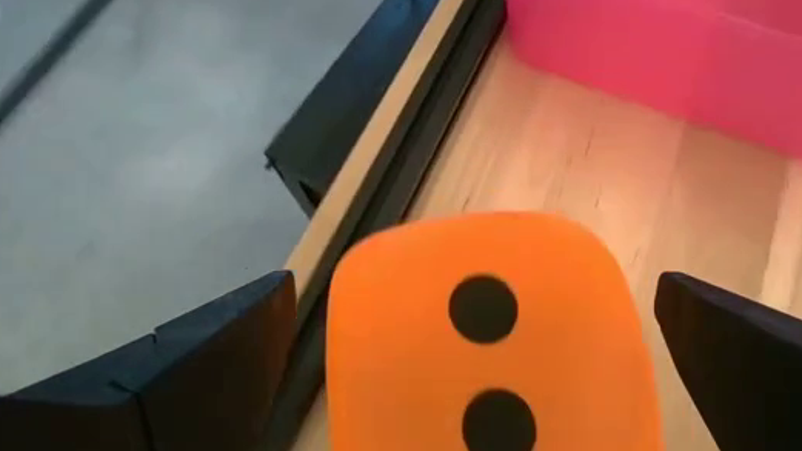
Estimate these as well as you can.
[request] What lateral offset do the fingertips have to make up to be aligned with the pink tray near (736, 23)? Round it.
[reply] It's 11 centimeters to the right.
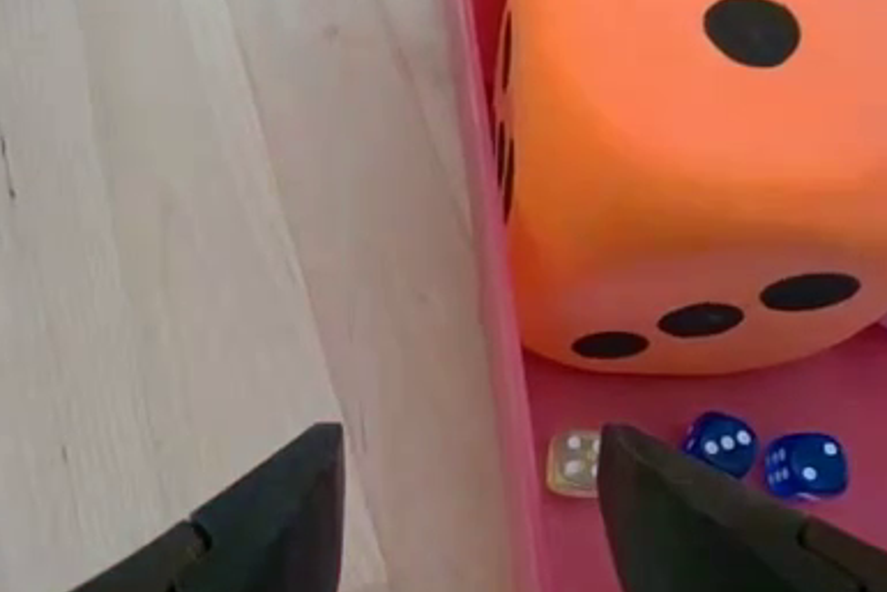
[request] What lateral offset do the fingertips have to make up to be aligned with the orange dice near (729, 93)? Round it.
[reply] It's 4 centimeters to the right.
